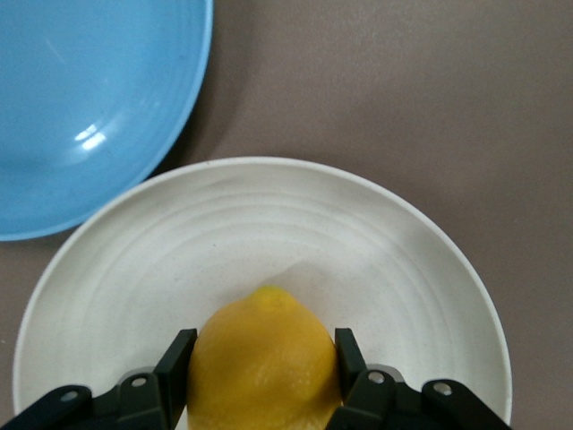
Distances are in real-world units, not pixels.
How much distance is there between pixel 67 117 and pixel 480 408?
0.634 feet

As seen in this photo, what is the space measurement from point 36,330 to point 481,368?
192 millimetres

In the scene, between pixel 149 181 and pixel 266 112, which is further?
pixel 266 112

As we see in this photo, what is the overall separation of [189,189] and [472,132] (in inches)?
5.18

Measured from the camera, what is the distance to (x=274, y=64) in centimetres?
16.0

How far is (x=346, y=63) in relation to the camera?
0.522 ft

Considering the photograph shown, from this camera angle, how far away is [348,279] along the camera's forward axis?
16.1 cm

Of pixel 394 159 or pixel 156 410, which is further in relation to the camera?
pixel 394 159

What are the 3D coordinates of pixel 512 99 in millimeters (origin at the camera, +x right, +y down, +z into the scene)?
(104, -54, 159)

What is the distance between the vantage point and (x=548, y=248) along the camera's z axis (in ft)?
0.553

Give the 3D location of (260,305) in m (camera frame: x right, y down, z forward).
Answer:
(-0.011, 0.036, 0.140)

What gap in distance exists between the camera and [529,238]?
0.168m

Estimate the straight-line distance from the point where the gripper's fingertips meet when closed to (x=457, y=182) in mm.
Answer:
119

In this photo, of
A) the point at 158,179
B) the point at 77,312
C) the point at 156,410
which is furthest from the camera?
the point at 77,312

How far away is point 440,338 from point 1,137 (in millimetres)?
222

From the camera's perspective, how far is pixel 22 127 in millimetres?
158

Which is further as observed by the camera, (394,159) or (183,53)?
(394,159)

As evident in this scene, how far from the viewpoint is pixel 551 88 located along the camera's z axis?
15.8cm

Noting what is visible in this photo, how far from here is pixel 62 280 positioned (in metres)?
0.140

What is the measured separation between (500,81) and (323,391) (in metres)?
0.155

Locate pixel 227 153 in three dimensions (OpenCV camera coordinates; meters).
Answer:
(-0.029, -0.029, 0.162)

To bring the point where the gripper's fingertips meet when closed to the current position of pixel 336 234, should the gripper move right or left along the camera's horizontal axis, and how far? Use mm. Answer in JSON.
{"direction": "right", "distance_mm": 32}

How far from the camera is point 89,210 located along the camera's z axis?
142 mm

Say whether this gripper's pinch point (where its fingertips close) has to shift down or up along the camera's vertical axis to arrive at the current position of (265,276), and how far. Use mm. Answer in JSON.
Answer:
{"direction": "up", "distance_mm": 32}

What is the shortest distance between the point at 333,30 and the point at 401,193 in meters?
0.081

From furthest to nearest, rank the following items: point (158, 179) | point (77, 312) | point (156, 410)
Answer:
point (77, 312), point (158, 179), point (156, 410)

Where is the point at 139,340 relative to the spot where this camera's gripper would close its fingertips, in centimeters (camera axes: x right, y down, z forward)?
(-6.1, 0.0, 0.2)
